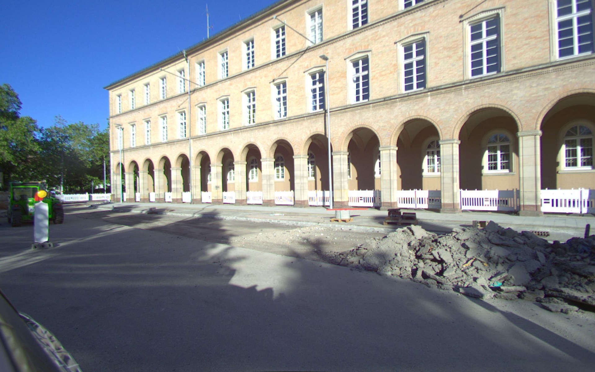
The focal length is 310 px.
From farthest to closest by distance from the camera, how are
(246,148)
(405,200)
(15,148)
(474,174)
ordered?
(15,148), (246,148), (405,200), (474,174)

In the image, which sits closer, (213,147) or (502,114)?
(502,114)

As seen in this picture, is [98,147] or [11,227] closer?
[11,227]

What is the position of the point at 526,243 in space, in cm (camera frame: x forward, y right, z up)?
(488, 370, -90)

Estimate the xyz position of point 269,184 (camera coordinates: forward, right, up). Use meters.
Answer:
(22.30, -1.72, 0.03)

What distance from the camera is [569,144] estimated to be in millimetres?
14434

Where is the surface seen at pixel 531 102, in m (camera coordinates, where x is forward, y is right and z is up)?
(12.51, 9.65, 3.23)

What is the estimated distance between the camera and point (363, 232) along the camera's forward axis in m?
11.7

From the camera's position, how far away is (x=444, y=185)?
48.1 feet

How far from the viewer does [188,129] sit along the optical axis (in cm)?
2848

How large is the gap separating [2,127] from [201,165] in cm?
2993

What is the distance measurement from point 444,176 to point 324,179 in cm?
822

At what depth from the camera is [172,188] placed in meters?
30.0

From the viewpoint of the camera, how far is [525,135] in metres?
12.7

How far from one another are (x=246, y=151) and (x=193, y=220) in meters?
8.53

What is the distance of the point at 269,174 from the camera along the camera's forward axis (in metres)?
22.3

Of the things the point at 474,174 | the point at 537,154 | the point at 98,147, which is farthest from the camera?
the point at 98,147

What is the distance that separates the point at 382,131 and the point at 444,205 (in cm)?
483

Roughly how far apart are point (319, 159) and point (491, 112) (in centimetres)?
1113

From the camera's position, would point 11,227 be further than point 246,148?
No

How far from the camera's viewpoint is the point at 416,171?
18.6m

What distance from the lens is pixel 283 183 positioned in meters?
25.4

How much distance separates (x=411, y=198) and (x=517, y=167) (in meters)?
5.23
